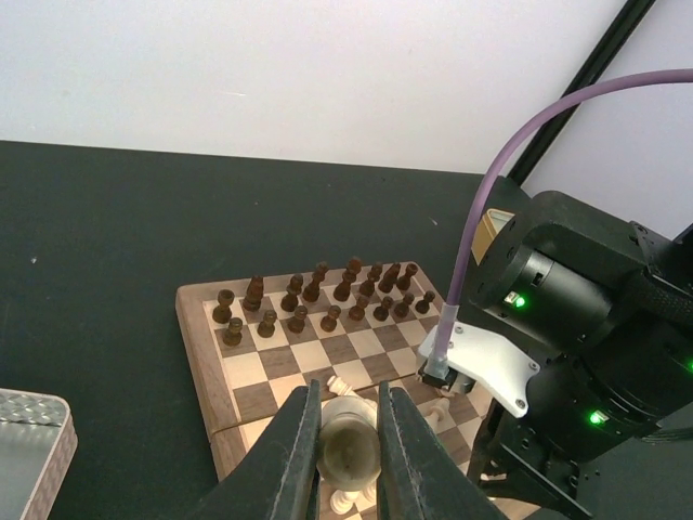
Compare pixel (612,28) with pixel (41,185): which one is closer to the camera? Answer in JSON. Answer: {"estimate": "pixel (41,185)"}
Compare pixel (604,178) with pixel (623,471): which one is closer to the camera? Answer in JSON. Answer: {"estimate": "pixel (623,471)"}
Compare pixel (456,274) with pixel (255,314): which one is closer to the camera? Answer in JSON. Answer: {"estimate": "pixel (456,274)"}
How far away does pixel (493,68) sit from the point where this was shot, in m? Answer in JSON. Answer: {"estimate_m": 0.72}
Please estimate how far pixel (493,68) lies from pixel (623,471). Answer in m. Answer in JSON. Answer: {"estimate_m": 0.62}
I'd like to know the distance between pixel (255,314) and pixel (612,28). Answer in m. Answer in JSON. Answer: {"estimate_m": 0.80}
